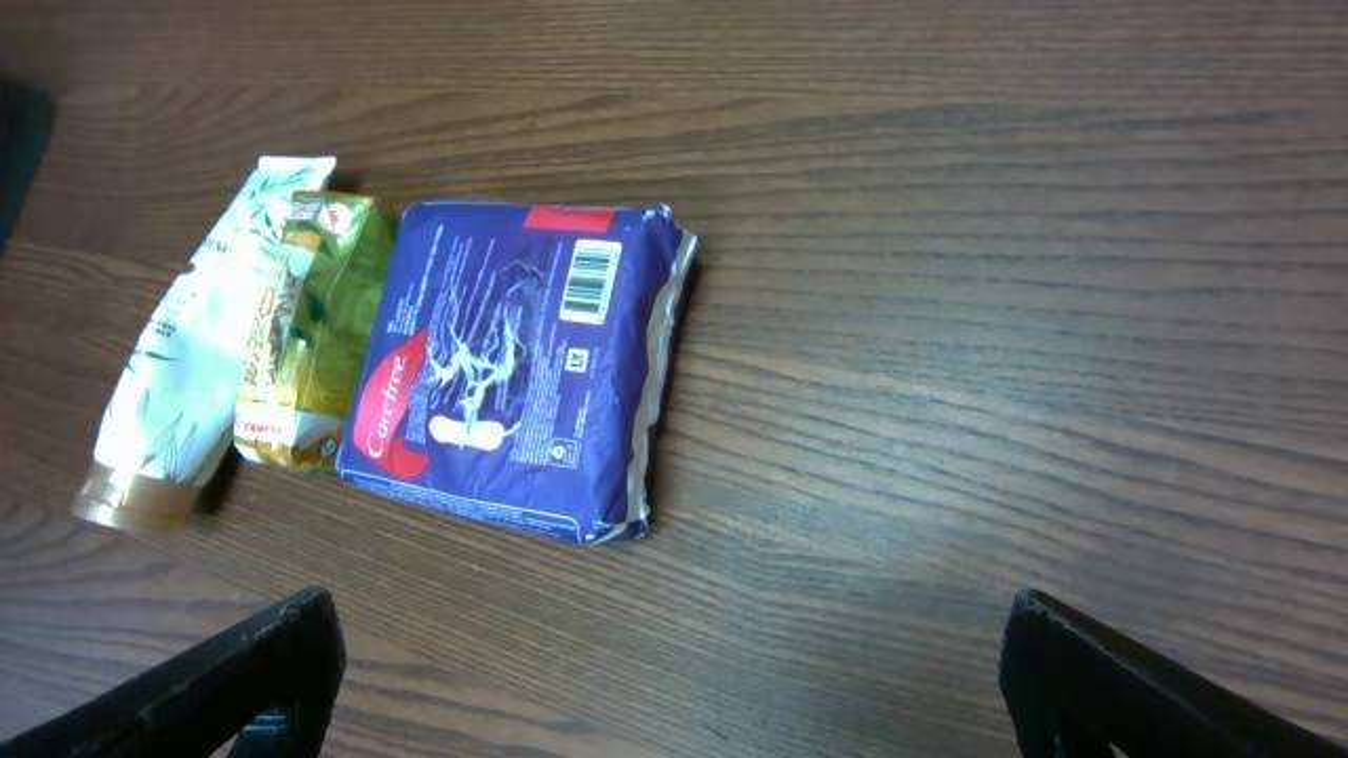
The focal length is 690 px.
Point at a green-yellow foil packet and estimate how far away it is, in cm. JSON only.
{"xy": [329, 255], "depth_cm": 31.2}
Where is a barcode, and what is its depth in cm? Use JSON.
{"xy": [597, 253], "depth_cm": 25.9}
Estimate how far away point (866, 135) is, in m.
0.295
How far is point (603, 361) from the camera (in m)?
0.250
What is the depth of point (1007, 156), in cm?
27.4
